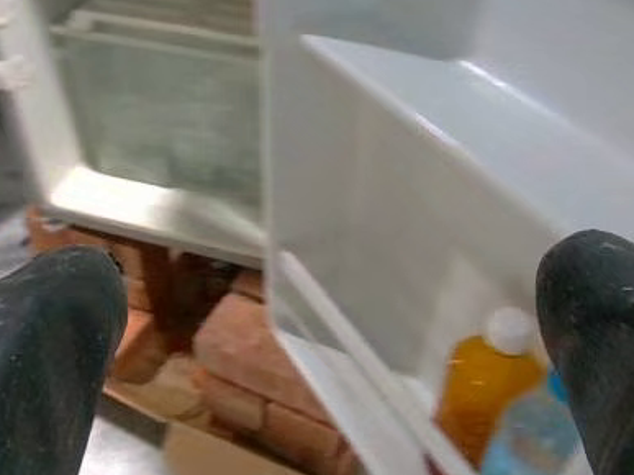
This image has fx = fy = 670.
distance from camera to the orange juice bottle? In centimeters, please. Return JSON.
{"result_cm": 44.4}
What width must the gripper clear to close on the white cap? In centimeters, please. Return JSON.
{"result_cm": 2.8}
